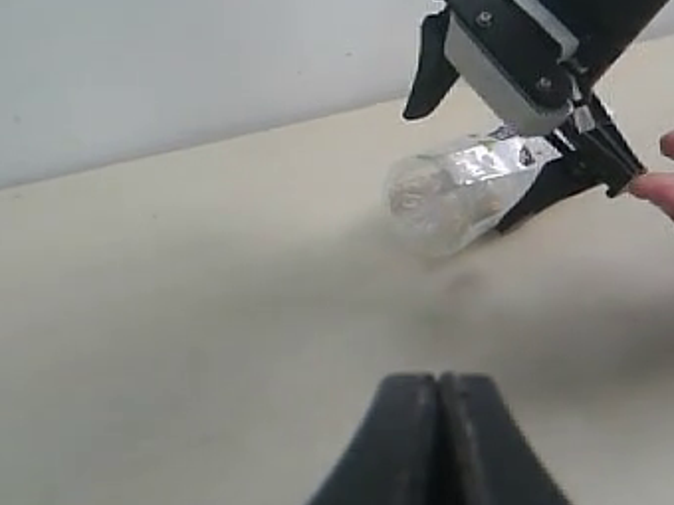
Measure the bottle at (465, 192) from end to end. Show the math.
Actual span: about 10.5 cm
Opposite edges: (389, 220), (544, 165)
Span in the image = sqrt((544 - 389)^2 + (220 - 165)^2) = 164 px
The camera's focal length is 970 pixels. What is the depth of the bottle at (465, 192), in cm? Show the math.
Distance = focal length * actual span / span in the image = 970 * 10.5 / 164 = 62.1 cm
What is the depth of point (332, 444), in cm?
46.7
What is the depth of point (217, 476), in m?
0.447
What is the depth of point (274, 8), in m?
0.725
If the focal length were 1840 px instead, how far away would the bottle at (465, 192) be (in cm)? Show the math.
Distance = focal length * actual span / span in the image = 1840 * 10.5 / 164 = 117.8 cm
